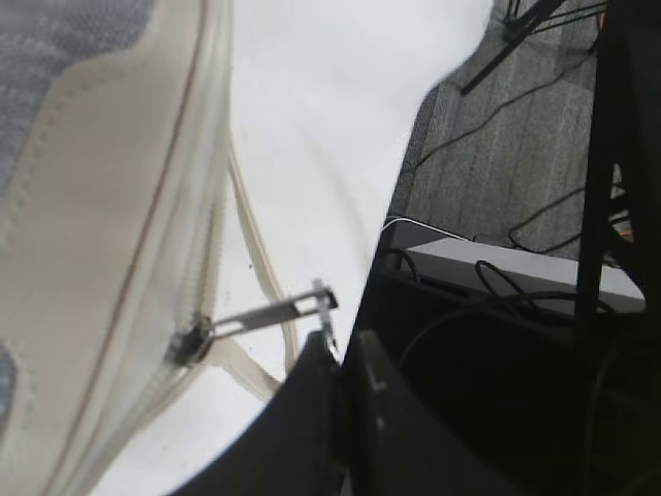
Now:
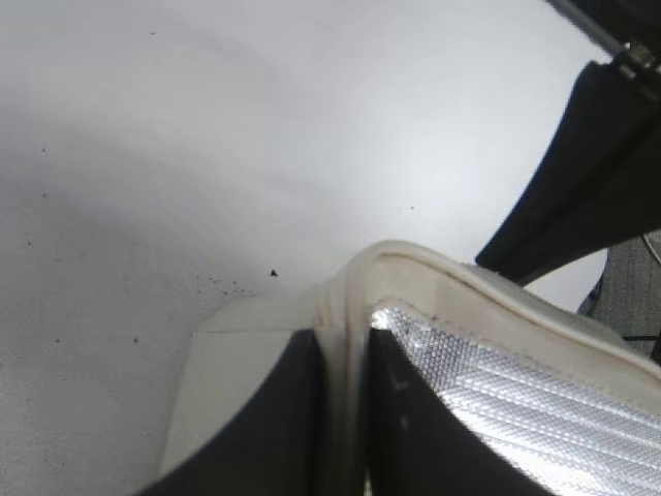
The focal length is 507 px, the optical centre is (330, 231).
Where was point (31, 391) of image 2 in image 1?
out of view
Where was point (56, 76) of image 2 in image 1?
out of view
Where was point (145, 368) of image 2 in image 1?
out of view
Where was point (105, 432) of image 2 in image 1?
out of view
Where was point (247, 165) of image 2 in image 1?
out of view
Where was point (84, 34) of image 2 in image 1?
out of view
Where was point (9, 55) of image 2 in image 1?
out of view
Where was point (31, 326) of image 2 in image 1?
out of view
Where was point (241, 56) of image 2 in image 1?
out of view
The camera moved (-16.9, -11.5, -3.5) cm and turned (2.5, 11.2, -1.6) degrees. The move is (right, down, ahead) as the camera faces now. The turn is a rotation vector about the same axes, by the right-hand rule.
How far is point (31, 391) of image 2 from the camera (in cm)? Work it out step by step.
In image 1: out of view, so can't triangulate
Depth ≈ 19.9 cm
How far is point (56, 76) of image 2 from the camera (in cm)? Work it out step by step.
In image 1: out of view, so can't triangulate
Depth ≈ 22.0 cm
